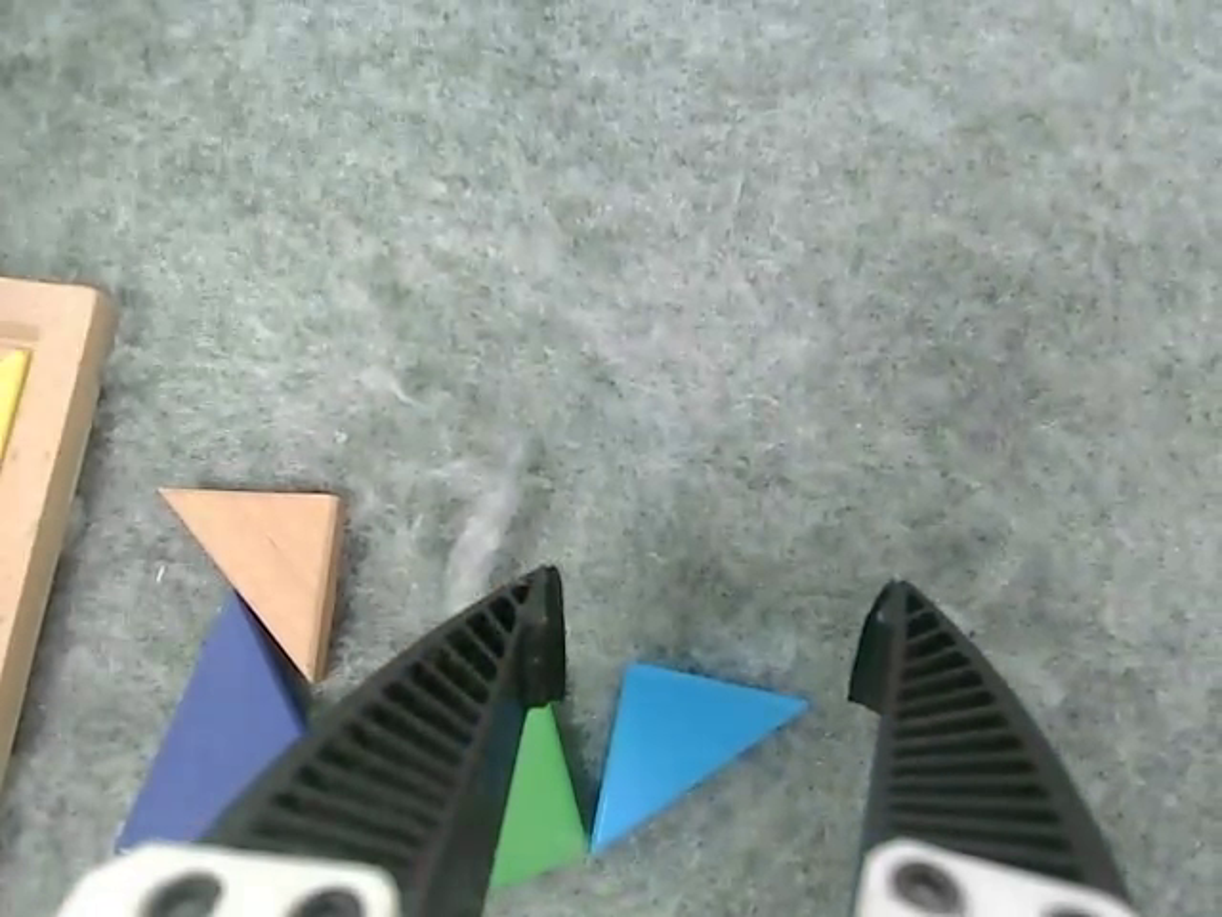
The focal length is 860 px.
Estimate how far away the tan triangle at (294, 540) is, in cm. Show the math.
Physical size ≈ 2.6 cm
Opposite edges: (235, 587), (340, 505)
Size in pixels = √((340 - 235)² + (587 - 505)²) = 133 px
Depth = focal length · physical size / size in pixels = 860 · 2.6 / 133 = 16.8 cm
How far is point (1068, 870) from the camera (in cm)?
7.9
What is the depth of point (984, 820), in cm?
8.5
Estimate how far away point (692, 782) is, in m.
0.167
